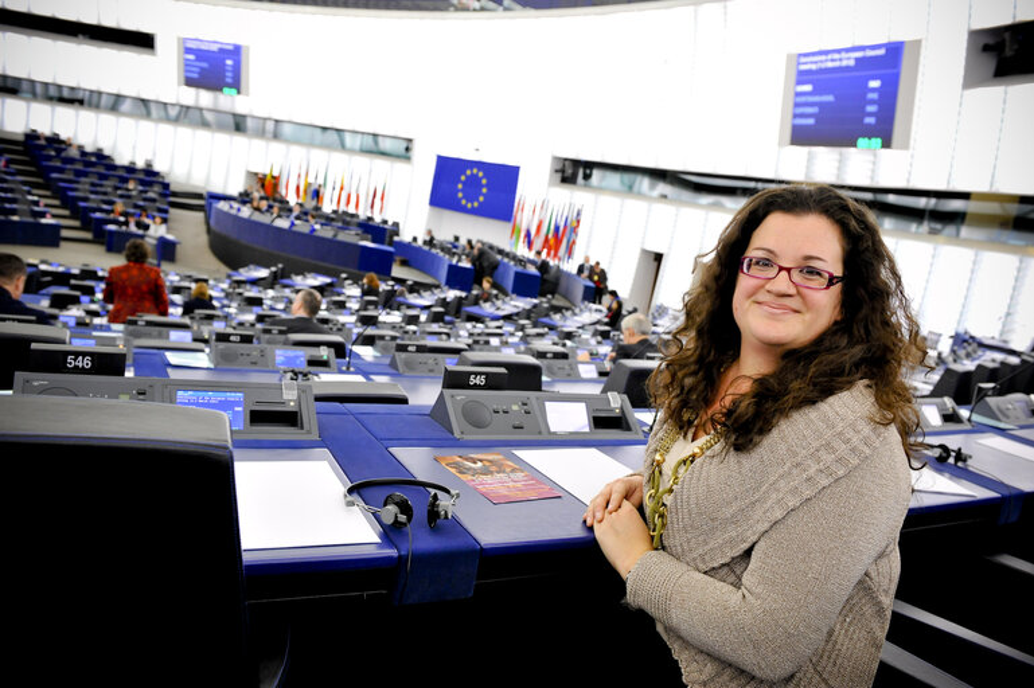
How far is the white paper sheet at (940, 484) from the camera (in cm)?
201.8
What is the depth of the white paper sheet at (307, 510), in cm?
123.3
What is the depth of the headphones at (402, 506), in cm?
123.4
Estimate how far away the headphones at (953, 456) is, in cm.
234.0
